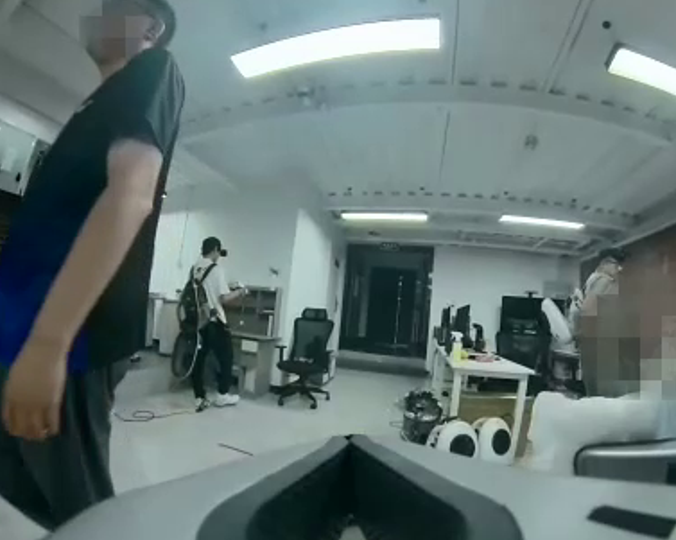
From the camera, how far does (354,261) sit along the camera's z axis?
15.744ft

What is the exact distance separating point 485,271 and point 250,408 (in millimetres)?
4042

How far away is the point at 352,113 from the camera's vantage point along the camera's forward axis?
7.410ft

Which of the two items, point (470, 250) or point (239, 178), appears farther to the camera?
point (470, 250)

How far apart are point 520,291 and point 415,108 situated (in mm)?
3617

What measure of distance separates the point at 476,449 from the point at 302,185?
10.689 ft

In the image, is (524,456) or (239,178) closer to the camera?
(524,456)

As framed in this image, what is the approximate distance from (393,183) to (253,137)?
5.957ft

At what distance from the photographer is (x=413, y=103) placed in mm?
1842

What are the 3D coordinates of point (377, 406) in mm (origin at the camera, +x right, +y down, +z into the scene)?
(447, 1539, 2804)

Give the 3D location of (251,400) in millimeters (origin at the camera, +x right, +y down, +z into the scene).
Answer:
(-918, 1374, 2587)

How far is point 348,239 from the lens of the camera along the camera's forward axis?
482.9 cm

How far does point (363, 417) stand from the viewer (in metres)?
2.444

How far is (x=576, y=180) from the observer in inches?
99.70

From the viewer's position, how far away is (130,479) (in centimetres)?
100.0

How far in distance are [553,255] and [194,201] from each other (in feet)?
19.494

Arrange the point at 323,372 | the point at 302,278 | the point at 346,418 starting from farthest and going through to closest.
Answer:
the point at 302,278
the point at 323,372
the point at 346,418

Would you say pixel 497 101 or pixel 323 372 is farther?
pixel 323 372

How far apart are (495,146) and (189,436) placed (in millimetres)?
3707

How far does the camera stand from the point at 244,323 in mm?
3023

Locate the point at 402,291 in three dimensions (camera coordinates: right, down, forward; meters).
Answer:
(1.100, 0.360, 4.512)

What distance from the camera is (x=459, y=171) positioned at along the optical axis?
2.935 m

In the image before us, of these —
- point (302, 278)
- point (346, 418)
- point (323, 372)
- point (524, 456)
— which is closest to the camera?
point (524, 456)
